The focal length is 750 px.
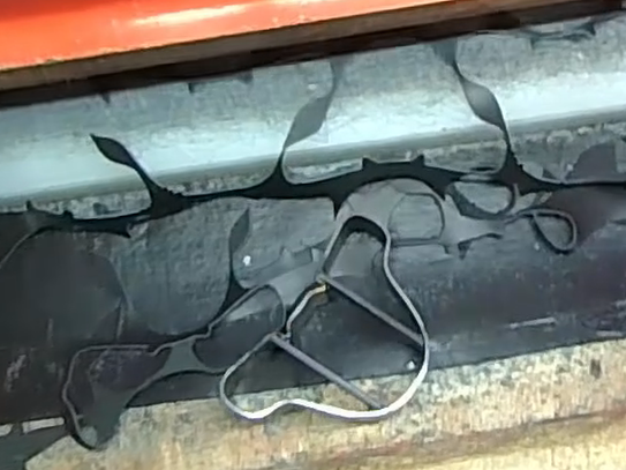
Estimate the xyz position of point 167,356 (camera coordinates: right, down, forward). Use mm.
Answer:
(-89, 76, 467)

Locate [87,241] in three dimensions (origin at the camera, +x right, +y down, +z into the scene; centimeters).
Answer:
(-14.6, 0.6, 50.5)

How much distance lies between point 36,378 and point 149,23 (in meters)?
0.227

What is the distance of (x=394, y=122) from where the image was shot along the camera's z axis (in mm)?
474

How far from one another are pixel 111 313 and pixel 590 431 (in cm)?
30.8

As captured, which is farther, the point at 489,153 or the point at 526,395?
the point at 489,153

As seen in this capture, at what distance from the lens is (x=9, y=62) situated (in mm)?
449

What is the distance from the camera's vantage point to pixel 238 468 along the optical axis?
1.489 feet

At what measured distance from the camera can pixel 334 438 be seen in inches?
17.89

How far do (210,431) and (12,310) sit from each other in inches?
6.06

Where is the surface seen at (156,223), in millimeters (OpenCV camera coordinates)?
(-102, -6, 506)

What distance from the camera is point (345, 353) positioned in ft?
1.542

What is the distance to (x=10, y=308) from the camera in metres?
0.500

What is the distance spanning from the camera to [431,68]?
18.73 inches

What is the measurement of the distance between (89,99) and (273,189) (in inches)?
4.96

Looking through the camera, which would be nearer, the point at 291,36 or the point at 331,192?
the point at 291,36

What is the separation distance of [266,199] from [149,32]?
130 millimetres

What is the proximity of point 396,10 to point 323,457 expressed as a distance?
0.268 meters

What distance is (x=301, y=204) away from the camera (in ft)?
1.652

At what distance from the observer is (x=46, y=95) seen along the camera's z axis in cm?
51.1
